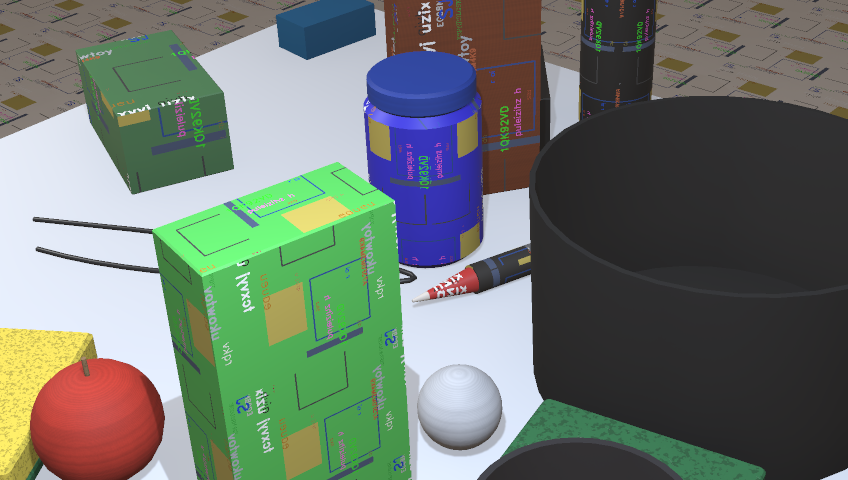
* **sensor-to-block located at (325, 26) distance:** 105cm
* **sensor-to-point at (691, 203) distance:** 73cm
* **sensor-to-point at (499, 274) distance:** 74cm
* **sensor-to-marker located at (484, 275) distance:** 74cm
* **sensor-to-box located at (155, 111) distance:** 84cm
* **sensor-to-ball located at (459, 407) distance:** 60cm
